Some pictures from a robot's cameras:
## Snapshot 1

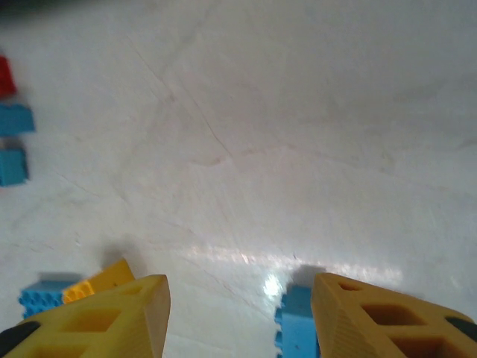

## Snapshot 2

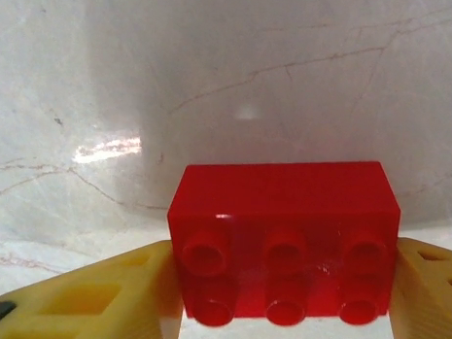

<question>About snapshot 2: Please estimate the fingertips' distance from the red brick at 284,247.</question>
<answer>1.7 centimeters</answer>
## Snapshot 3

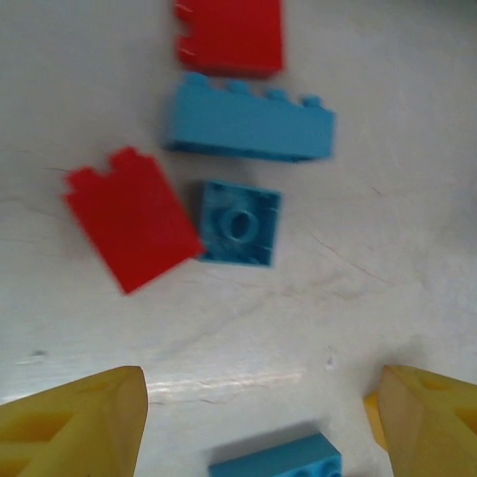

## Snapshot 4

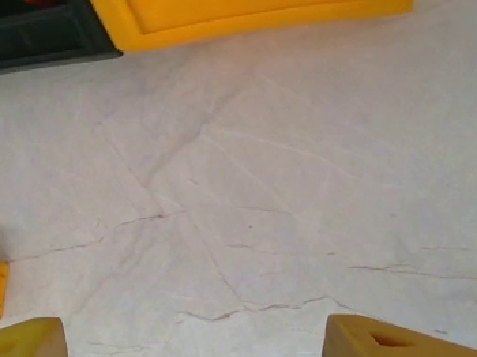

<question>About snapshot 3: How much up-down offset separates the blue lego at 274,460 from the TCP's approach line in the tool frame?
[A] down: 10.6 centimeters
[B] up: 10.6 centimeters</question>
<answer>A</answer>
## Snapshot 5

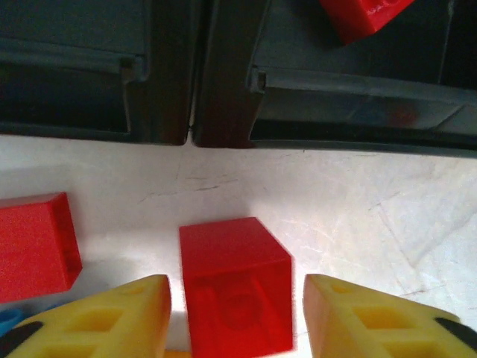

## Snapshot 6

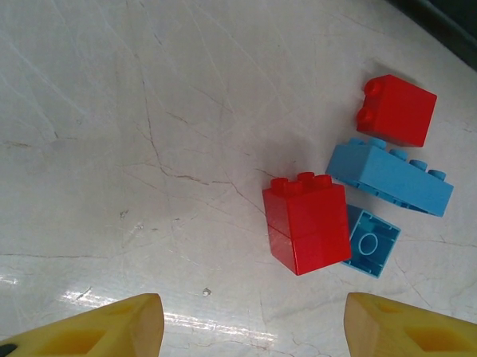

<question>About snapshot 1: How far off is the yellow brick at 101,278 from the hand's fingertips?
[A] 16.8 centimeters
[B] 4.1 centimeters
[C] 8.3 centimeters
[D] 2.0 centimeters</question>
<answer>A</answer>
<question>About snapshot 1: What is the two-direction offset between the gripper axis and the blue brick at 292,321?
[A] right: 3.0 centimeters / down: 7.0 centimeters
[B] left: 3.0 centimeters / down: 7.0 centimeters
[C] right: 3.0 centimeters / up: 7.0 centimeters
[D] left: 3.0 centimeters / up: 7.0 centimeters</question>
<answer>A</answer>
